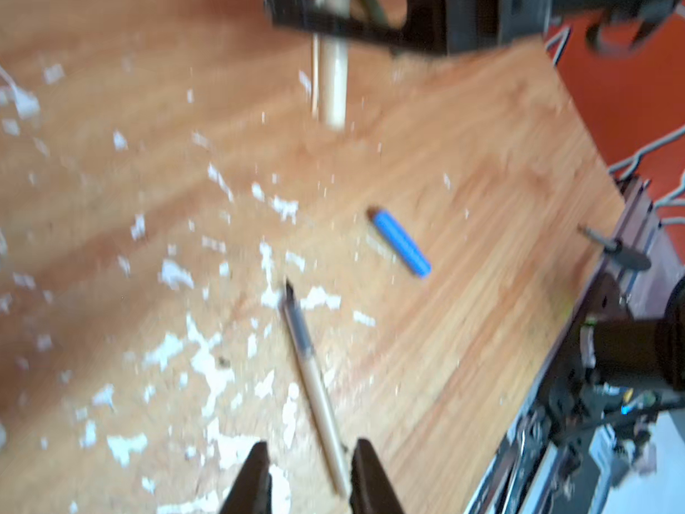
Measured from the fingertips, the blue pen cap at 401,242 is 199 millimetres away.
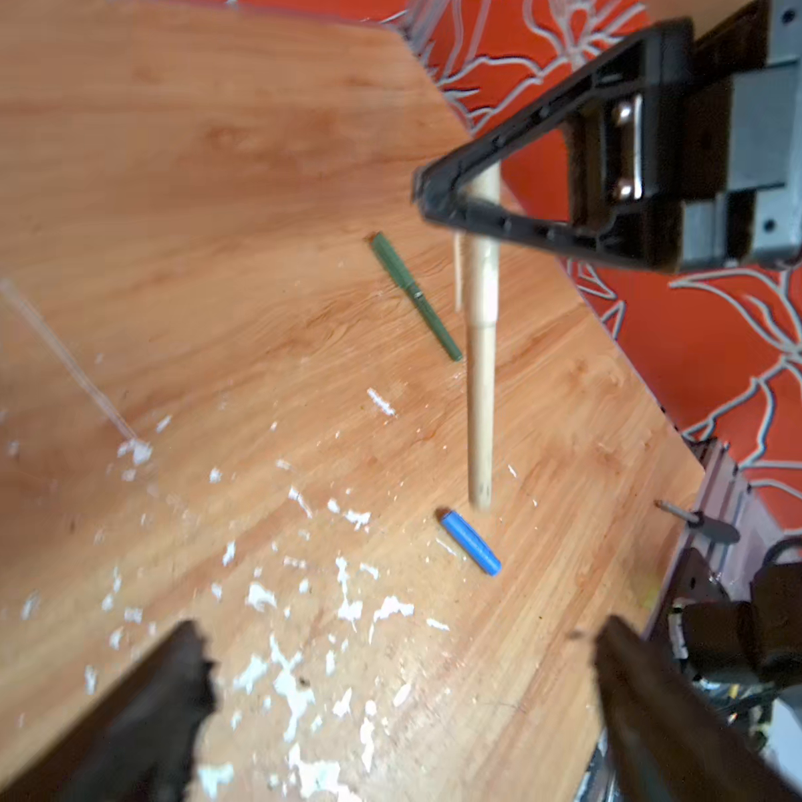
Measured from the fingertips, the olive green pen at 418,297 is 358 millimetres away.
